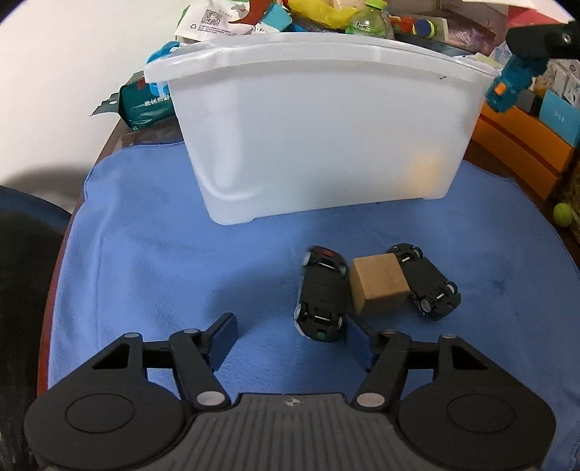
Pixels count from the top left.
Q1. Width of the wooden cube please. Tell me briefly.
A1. Around 3.5 centimetres, I'd say.

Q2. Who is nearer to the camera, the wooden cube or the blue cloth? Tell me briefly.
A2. The wooden cube is the nearer one.

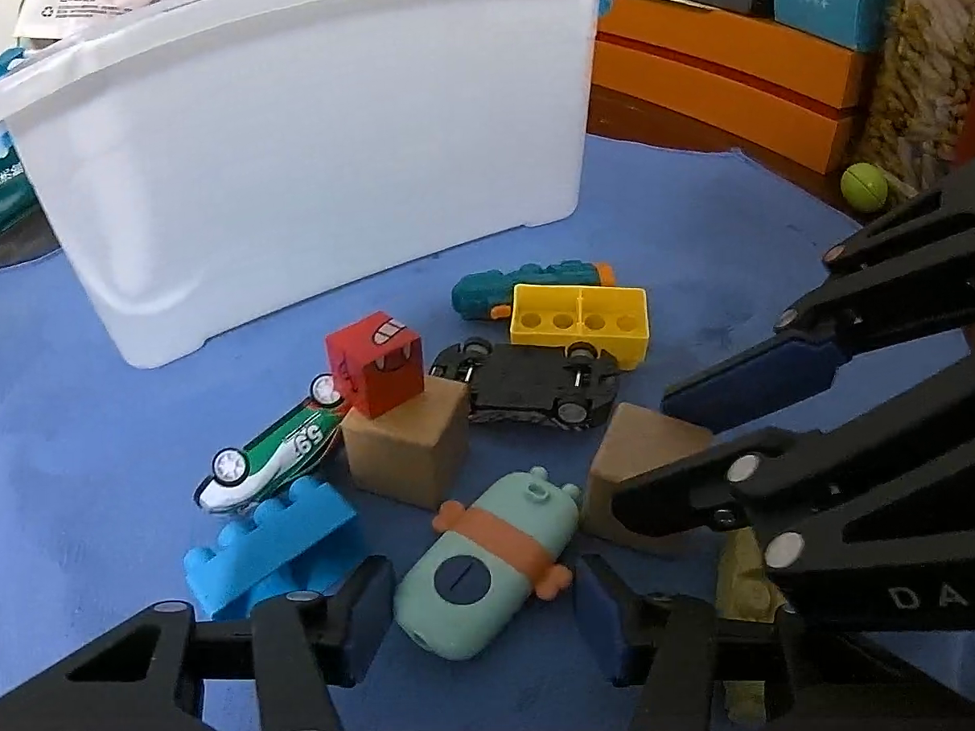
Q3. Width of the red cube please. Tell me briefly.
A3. Around 2.8 centimetres, I'd say.

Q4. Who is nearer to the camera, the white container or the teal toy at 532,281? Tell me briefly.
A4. The white container is the nearer one.

